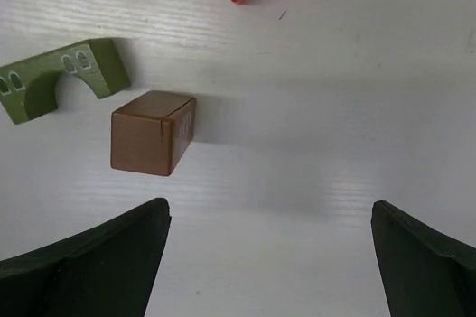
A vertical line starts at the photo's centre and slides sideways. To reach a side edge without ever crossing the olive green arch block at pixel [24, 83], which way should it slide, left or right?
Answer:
Right.
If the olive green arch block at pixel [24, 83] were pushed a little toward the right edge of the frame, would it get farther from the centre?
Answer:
No.
